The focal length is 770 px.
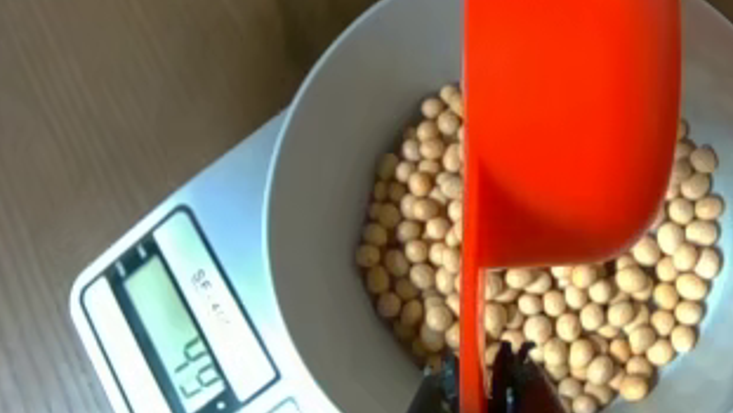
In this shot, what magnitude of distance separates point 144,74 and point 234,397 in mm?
131

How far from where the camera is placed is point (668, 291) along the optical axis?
0.183m

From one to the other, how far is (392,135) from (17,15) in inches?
8.06

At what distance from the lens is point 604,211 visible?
8.8 cm

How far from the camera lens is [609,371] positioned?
0.597 feet

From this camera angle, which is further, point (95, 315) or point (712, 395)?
point (95, 315)

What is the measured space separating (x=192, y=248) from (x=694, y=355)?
160mm

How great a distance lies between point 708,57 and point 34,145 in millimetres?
260

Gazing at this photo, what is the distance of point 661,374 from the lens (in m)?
0.183

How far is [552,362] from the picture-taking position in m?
0.186

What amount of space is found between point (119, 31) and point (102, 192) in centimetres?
6.4

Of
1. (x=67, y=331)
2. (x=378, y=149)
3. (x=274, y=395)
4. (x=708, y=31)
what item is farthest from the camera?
(x=67, y=331)

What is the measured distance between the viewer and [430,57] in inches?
7.74

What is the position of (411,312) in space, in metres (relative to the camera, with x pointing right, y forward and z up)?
(0.012, 0.199, -0.027)

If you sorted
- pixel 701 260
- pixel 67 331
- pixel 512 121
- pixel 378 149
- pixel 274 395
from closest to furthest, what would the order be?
pixel 512 121
pixel 701 260
pixel 378 149
pixel 274 395
pixel 67 331

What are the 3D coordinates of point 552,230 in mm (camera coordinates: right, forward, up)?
(22, 89, -3)

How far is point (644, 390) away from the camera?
7.02 inches

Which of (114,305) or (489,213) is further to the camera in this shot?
(114,305)

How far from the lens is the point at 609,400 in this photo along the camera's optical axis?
184 mm

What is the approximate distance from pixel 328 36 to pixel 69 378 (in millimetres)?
156

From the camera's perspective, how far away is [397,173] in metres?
0.206

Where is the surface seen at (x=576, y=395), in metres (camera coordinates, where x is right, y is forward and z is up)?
(0.052, 0.187, -0.046)
